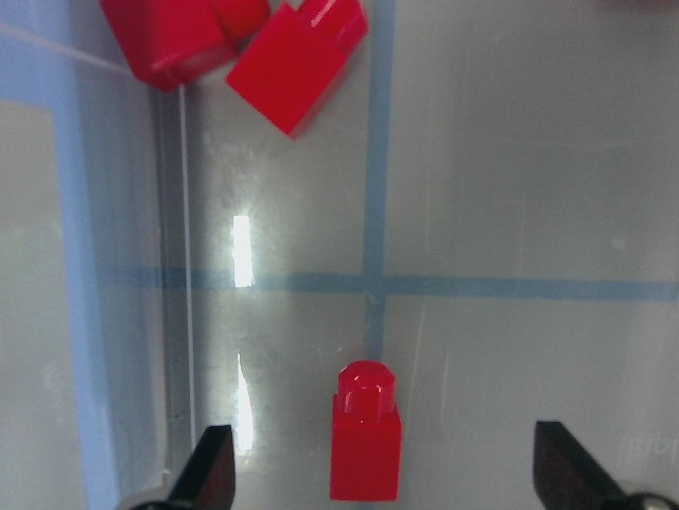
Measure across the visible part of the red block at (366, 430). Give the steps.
Actual size ~ 3.5 cm
Edge pixels: (332, 430), (402, 432)
Apparent size = sqrt((402 - 332)**2 + (432 - 430)**2) = 70 px
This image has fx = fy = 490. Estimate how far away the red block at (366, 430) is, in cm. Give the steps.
Distance = focal length * actual size / apparent size = 490 * 3.5 / 70 = 24.5 cm
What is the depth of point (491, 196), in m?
0.255
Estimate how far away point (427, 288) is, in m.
0.263
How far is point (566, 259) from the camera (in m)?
0.260
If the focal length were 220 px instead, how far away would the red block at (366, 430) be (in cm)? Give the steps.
Distance = focal length * actual size / apparent size = 220 * 3.5 / 70 = 11.0 cm
